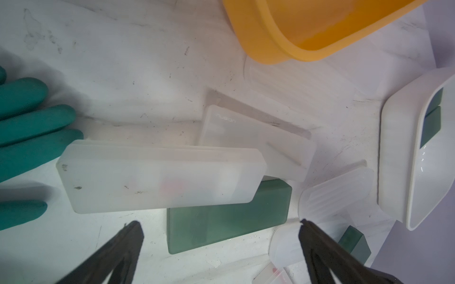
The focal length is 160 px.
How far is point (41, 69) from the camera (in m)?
0.141
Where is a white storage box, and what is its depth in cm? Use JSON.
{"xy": [394, 147], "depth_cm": 36.2}
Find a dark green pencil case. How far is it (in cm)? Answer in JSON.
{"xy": [229, 213], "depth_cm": 22.9}
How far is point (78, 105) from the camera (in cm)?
15.6
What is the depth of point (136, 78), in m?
0.170
